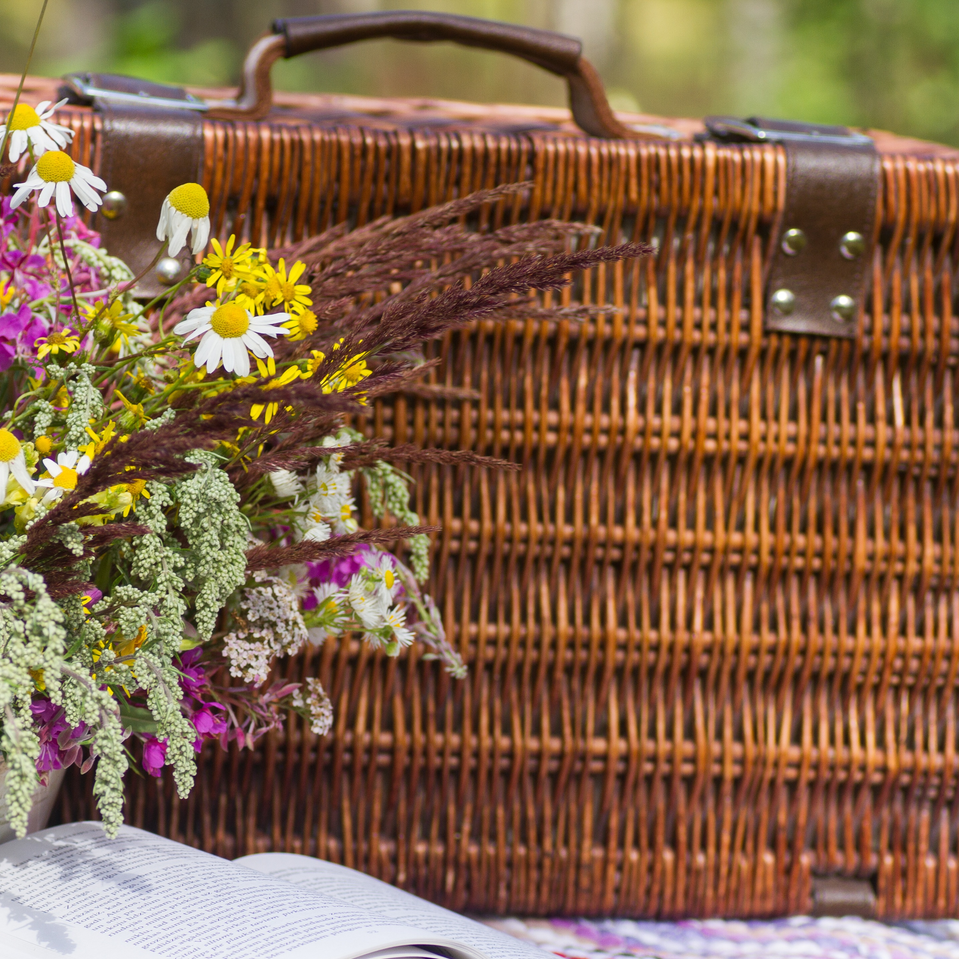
Q1. What's the range from the camera to the leather basket handle located at (427, 33)? Reply in plain English.
A1. I'd say 0.586 m.

